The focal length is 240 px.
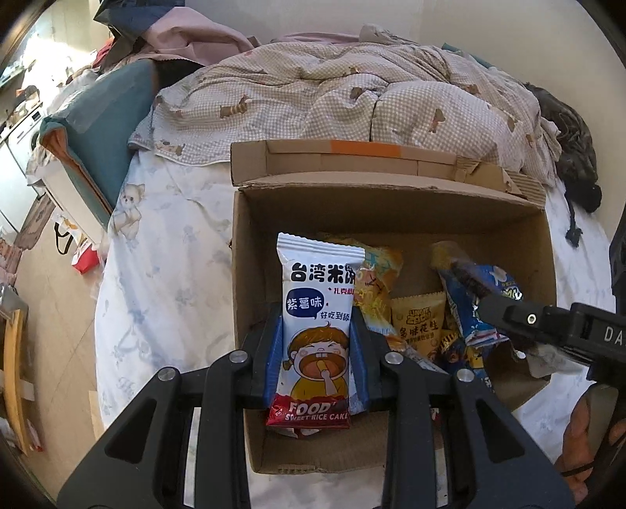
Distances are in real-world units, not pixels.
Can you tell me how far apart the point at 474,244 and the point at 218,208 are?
1.144ft

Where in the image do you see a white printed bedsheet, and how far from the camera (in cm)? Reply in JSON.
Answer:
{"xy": [164, 274], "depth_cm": 26.4}

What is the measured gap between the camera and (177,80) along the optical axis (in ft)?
1.715

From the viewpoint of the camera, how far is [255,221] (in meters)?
0.170

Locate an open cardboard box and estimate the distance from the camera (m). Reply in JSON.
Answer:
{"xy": [391, 208], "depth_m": 0.171}

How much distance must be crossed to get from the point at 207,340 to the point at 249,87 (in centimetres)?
50.0

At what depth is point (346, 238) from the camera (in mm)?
207

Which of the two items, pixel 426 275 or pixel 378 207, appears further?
pixel 426 275

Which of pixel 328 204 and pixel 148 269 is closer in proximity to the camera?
pixel 328 204

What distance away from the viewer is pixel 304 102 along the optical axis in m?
0.434

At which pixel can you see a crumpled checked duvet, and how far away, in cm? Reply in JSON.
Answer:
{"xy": [352, 102], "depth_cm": 38.3}

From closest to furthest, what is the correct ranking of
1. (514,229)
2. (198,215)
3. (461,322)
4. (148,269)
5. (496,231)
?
(461,322), (514,229), (496,231), (148,269), (198,215)

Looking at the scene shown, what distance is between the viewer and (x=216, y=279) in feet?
0.879

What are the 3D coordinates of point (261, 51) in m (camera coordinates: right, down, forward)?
(-0.125, -0.475, 0.419)

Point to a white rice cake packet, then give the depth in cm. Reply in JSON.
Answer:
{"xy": [317, 313], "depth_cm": 10.3}

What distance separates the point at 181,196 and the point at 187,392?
1.168ft

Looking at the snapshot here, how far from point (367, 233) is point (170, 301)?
0.778 feet

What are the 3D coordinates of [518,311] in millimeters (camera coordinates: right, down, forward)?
(110, 32, 92)

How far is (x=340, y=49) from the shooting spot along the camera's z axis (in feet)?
1.456

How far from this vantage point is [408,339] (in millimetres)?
204

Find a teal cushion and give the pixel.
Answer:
(101, 129)

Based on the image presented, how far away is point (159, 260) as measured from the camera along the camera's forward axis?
0.902ft
